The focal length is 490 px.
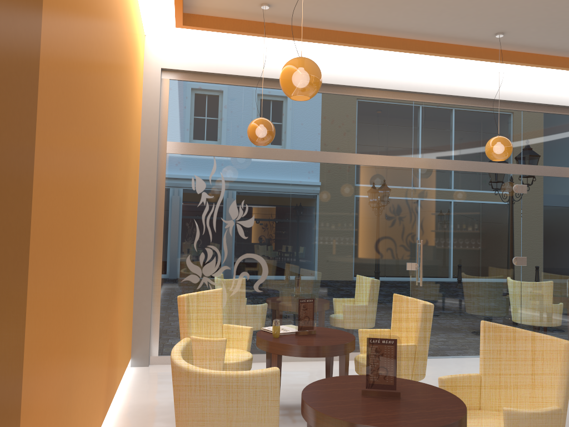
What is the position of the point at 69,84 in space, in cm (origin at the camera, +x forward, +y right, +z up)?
(227, -99, 59)

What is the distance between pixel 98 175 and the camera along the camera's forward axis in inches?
122

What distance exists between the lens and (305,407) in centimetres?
255

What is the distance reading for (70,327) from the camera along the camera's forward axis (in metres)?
2.50

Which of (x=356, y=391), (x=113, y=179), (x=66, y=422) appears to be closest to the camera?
(x=66, y=422)

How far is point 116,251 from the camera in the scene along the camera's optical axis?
408cm

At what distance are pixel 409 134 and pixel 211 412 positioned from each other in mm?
5307

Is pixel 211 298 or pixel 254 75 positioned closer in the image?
pixel 211 298

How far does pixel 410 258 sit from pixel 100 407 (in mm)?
4247

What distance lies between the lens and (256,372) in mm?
1925

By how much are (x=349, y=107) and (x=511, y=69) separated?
2304mm

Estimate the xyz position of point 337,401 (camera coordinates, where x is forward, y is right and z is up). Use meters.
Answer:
(2.59, 0.28, -0.99)

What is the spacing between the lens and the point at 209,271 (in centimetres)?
595

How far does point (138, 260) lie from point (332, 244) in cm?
237

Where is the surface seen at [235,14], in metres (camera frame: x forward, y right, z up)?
(5.49, -0.55, 2.22)

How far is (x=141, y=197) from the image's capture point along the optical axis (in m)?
5.75

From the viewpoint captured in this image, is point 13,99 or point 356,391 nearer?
point 13,99

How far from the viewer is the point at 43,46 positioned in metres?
1.86

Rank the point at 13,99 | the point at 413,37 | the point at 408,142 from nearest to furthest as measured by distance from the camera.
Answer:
the point at 13,99 < the point at 413,37 < the point at 408,142

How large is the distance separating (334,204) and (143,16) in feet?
10.2

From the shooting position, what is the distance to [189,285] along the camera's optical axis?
232 inches

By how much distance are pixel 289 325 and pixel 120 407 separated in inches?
65.2
